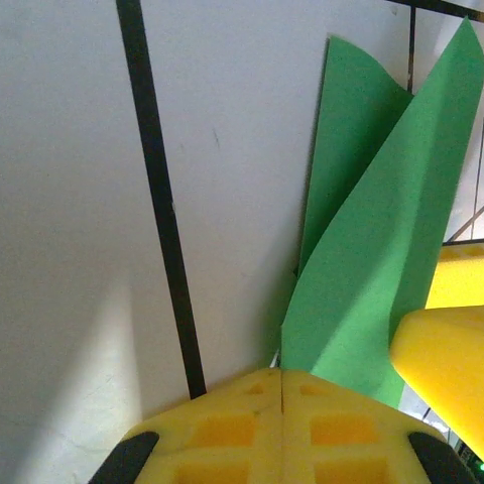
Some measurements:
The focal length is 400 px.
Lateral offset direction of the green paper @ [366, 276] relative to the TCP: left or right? Right
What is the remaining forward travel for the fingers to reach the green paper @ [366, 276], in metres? Approximately 0.019 m
